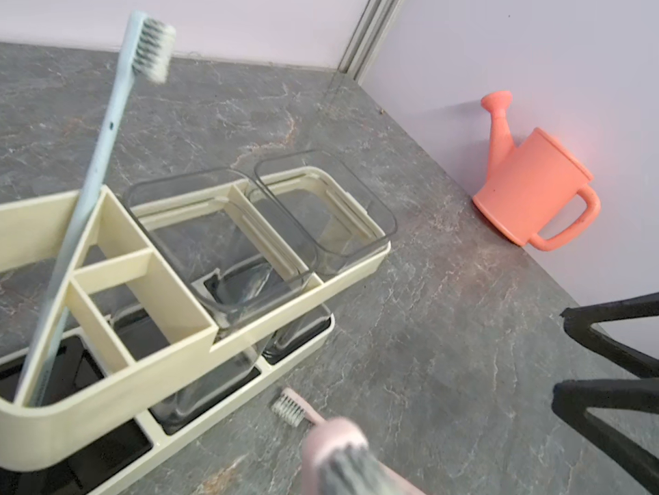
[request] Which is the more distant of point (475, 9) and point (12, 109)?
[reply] point (475, 9)
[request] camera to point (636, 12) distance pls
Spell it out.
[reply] fifty-seven centimetres
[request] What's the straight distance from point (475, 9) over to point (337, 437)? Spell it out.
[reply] seventy-four centimetres
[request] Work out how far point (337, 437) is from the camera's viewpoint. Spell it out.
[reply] seven centimetres
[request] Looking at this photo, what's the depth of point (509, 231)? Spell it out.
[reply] sixty-two centimetres
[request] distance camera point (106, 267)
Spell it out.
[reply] seventeen centimetres
